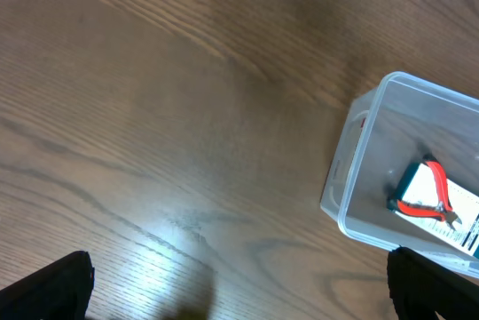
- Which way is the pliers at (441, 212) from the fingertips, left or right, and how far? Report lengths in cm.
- Right: 25.8 cm.
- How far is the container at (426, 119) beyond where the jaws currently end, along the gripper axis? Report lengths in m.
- 0.316 m.
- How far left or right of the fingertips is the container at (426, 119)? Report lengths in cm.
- Right: 24.8 cm.
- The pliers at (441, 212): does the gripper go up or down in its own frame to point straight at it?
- Down.
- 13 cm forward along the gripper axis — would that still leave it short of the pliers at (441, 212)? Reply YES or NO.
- YES.
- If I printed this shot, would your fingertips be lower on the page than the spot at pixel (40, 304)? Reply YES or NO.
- NO.
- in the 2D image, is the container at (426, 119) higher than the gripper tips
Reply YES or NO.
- YES.
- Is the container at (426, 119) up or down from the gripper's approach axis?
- Down.
